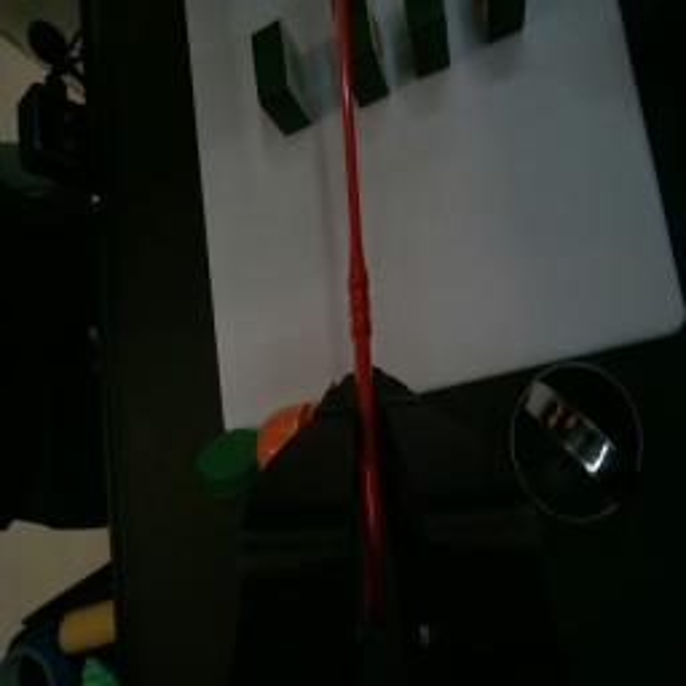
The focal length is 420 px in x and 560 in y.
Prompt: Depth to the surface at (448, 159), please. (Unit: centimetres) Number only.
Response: 24.8

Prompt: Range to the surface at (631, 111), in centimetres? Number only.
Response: 21.6

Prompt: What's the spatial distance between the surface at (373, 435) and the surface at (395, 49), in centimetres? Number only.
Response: 22.6

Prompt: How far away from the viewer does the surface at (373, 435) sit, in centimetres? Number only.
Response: 10.8

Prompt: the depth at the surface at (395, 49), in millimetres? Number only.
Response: 266

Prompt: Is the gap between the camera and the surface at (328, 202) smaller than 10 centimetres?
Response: no

